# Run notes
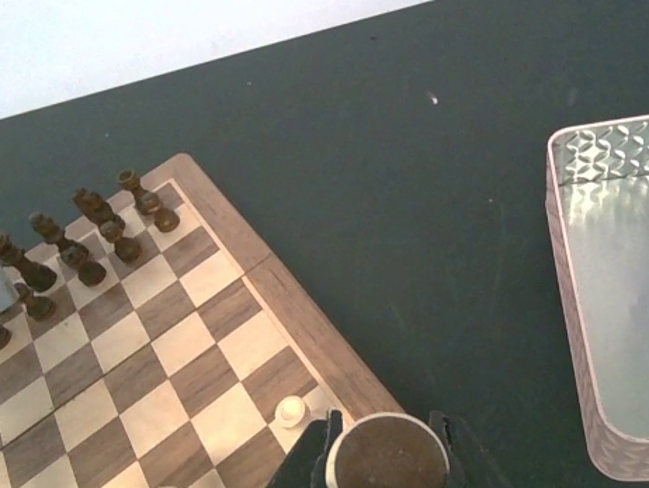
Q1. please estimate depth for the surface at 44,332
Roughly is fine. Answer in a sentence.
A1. The scene depth at the surface at 44,332 is 35 cm.

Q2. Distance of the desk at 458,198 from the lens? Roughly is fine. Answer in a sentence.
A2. The desk at 458,198 sits 34 cm from the camera.

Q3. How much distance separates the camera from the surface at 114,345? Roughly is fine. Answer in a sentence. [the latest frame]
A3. The z-distance from the camera to the surface at 114,345 is 32 cm.

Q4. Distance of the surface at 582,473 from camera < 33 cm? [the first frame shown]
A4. yep

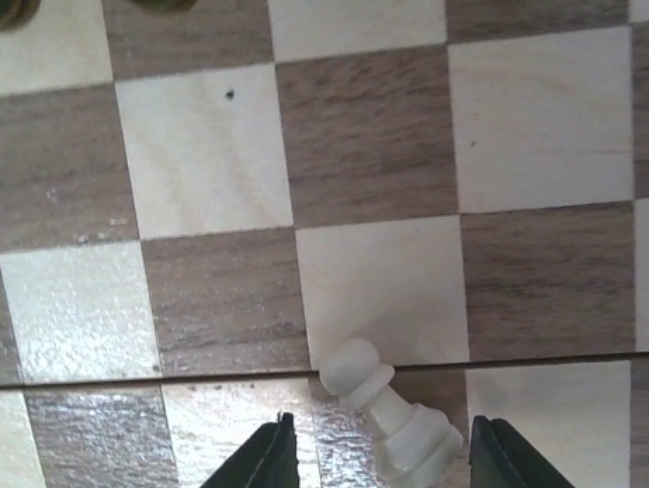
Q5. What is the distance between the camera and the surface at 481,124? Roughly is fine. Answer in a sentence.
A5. In this image, the depth of the surface at 481,124 is roughly 10 cm.

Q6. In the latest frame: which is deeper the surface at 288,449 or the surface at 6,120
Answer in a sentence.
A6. Of the pair the surface at 288,449 and the surface at 6,120, the one farther out is the surface at 6,120.

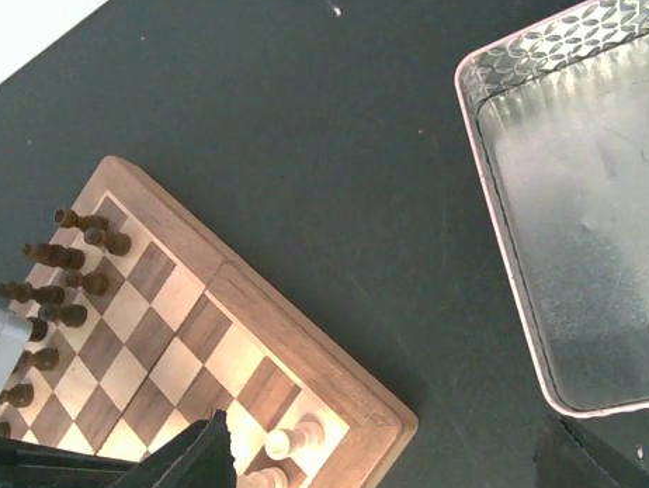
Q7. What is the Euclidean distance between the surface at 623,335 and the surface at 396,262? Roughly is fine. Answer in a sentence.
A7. As the crow flies, the surface at 623,335 to the surface at 396,262 is 12 cm.

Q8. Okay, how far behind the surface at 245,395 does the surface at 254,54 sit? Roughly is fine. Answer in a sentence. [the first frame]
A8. From the viewpoint, the surface at 254,54 is farther than the surface at 245,395 by approximately 26 cm.

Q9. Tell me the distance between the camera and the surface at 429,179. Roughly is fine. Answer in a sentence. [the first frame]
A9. The surface at 429,179 appears at a camera distance of 36 cm.

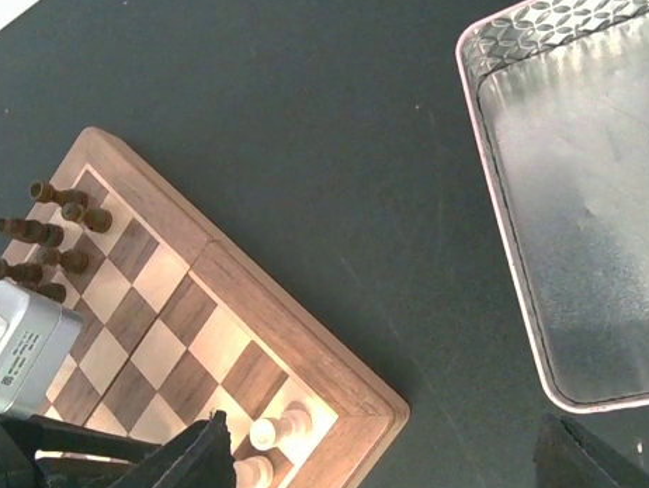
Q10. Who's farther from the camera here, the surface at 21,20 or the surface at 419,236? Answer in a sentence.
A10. Between the surface at 21,20 and the surface at 419,236, the greater distance from the camera belongs to the surface at 21,20.

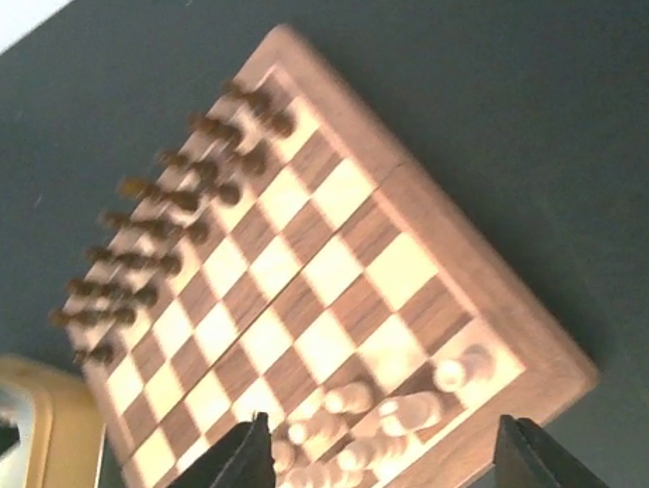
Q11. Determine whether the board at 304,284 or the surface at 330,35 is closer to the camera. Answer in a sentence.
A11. Of the board at 304,284 and the surface at 330,35, the camera is closer to the board at 304,284.

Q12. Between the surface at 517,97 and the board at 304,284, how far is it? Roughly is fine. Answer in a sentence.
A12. Going straight from the board at 304,284 to the surface at 517,97 covers 16 cm.

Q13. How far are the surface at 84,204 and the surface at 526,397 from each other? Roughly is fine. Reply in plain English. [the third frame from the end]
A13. Straight-line distance, the surface at 84,204 to the surface at 526,397: 32 cm.

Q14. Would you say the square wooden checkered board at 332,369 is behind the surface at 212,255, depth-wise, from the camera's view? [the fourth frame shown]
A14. nope

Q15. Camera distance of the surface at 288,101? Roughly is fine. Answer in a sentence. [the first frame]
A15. The distance between the camera and the surface at 288,101 comes out to 46 cm.

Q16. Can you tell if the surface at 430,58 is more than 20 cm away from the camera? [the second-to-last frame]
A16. yep

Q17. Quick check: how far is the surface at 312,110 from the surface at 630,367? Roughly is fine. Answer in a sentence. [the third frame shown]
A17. A string stretched from the surface at 312,110 to the surface at 630,367 would measure 24 cm.

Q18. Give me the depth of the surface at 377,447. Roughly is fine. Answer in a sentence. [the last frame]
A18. The z-distance from the camera to the surface at 377,447 is 25 cm.

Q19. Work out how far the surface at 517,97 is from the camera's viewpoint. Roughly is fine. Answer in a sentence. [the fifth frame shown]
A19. Along the camera's viewing axis, the surface at 517,97 is 28 cm out.

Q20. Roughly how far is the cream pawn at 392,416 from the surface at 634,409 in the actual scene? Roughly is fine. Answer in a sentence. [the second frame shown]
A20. The surface at 634,409 lies at a distance from the cream pawn at 392,416 of about 5 cm.

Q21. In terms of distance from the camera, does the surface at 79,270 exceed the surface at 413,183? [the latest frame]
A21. yep

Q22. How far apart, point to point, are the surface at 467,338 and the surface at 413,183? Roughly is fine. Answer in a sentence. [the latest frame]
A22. Between the surface at 467,338 and the surface at 413,183, the distance is 8 cm.

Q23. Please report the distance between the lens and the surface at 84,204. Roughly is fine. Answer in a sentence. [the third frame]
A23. Seen from the camera, the surface at 84,204 lies at a depth of 40 cm.

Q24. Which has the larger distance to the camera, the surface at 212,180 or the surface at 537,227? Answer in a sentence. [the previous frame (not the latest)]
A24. For the surface at 212,180 versus the surface at 537,227, the deeper object is the surface at 212,180.

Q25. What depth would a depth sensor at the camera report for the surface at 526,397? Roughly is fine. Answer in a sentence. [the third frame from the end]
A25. The surface at 526,397 lies at roughly 26 cm from the camera.

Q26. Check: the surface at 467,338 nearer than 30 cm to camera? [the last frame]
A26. yep

